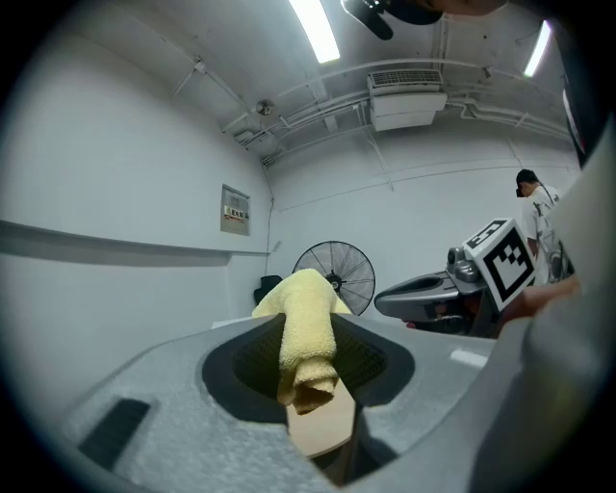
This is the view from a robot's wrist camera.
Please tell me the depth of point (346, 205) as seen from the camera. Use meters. 1.85 m
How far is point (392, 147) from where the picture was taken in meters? 1.65 m
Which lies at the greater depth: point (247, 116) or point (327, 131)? Point (327, 131)
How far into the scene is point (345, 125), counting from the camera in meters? 1.85 m
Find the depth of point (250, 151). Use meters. 1.93 m
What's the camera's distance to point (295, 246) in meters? 2.08 m
